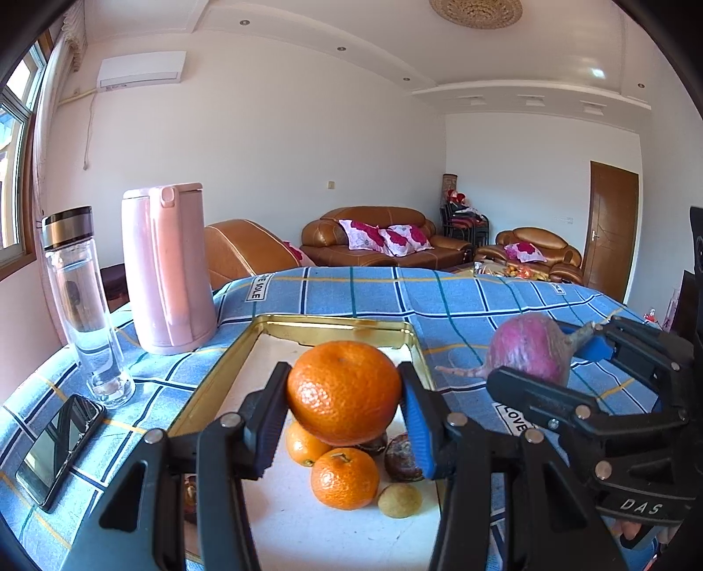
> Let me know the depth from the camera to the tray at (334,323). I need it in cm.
33.1 centimetres.
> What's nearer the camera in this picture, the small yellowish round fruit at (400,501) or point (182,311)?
The small yellowish round fruit at (400,501).
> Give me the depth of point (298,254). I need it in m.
2.017 metres.
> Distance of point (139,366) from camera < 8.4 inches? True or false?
False.
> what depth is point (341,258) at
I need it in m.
2.283 metres.
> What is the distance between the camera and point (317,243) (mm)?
2568 millimetres.
